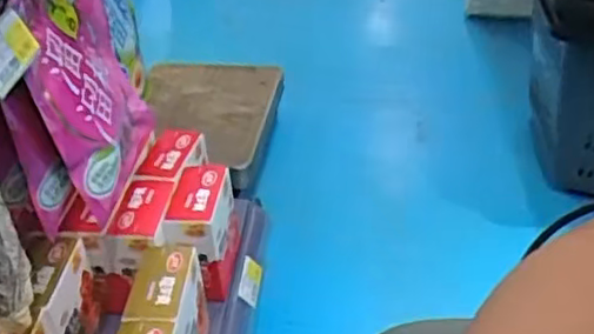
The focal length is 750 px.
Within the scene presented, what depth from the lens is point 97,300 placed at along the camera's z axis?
3.393 ft

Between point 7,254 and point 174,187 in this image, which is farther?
point 174,187

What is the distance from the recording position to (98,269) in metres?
1.013

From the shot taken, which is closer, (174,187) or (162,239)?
(162,239)

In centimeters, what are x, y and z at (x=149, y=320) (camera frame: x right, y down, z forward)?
(-16.3, 17.0, 83.6)

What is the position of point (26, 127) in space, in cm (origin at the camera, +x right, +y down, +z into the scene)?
(-27.5, -4.0, 76.8)

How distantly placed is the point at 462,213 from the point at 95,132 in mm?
1077

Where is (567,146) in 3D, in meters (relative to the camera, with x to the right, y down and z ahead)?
(0.486, -0.037, 1.349)

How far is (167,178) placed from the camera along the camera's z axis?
108.8 centimetres

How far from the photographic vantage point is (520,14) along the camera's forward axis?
232.5cm

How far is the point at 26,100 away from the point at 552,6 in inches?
33.22

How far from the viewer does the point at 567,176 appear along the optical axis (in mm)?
1411

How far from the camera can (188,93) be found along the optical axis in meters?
1.738

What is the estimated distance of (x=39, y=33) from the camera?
80.2 centimetres

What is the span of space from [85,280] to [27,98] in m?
0.322

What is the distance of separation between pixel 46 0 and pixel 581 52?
34.67 inches

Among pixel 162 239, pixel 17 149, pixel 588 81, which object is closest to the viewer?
pixel 17 149

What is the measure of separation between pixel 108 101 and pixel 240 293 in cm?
36.3

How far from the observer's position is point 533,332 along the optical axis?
32.7 cm

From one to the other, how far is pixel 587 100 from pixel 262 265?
620mm

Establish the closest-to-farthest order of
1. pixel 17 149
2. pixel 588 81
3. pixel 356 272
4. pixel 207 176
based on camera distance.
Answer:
pixel 17 149, pixel 207 176, pixel 588 81, pixel 356 272

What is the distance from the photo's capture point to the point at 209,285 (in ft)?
3.459

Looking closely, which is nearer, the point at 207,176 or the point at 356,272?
the point at 207,176
